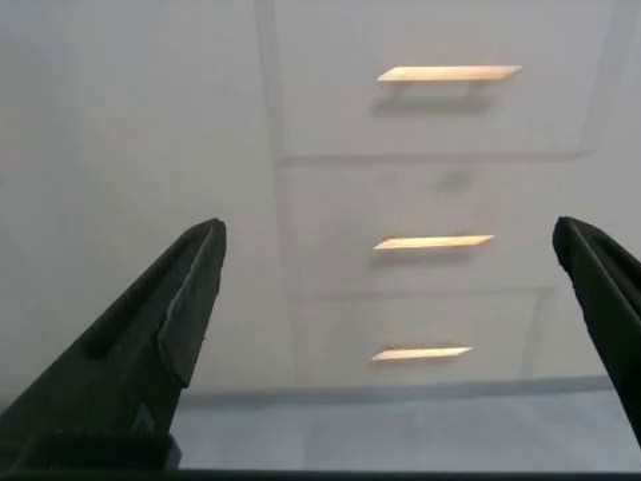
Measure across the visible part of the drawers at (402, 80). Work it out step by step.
Actual span ~ 39.3 cm
Opposite edges: (277, 80), (594, 80)
Span in the image = 594 - 277 = 317 px
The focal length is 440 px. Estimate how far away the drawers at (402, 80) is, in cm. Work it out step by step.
Depth = focal length * actual span / span in the image = 440 * 39.3 / 317 = 54.5 cm
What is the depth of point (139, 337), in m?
0.09
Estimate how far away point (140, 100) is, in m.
0.52
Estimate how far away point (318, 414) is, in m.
0.84
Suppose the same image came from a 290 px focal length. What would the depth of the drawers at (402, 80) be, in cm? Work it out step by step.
Depth = focal length * actual span / span in the image = 290 * 39.3 / 317 = 36.0 cm
